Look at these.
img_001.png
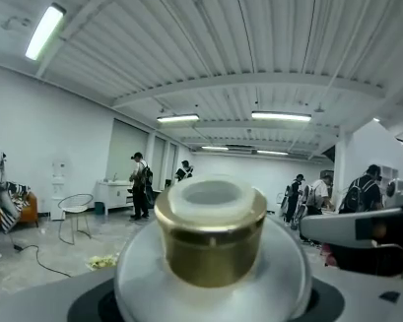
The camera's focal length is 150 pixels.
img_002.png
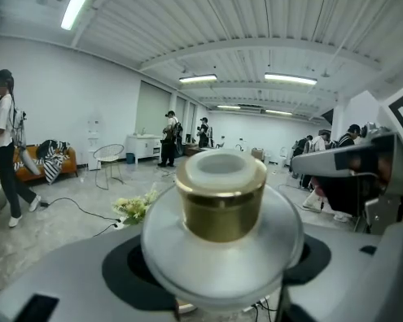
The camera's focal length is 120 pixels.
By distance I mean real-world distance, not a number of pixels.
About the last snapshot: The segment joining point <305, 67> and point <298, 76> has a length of 35 cm.
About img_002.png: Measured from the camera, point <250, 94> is 424 cm away.
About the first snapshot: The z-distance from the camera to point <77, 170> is 282 cm.
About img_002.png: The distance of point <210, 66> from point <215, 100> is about 263 cm.
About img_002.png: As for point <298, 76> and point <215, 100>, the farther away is point <215, 100>.
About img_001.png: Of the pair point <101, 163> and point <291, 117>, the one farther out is point <101, 163>.
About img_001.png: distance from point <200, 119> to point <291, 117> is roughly 254 cm
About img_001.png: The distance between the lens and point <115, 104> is 341 cm.
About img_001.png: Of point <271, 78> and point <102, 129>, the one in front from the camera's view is point <271, 78>.
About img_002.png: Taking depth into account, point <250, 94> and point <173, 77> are 295 cm apart.
